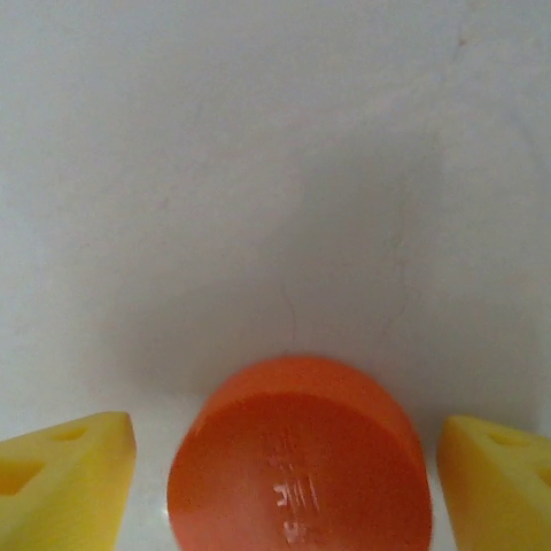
fingertips to the orange cap at (x=300, y=460):
0.013 m
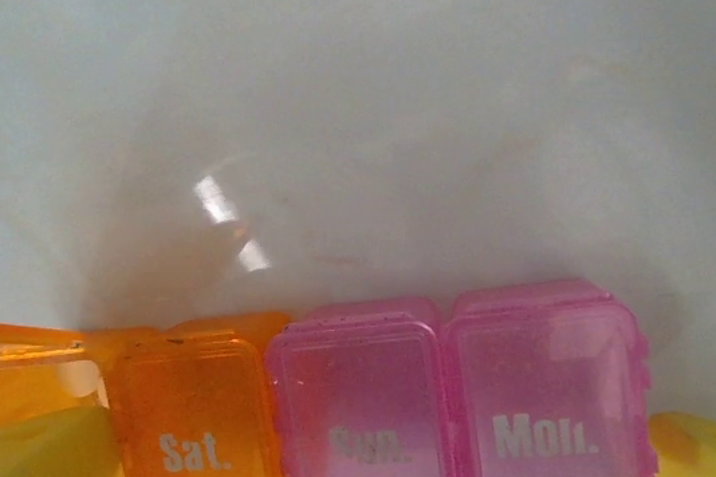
fingertips to the containers at (x=456, y=422):
0.016 m
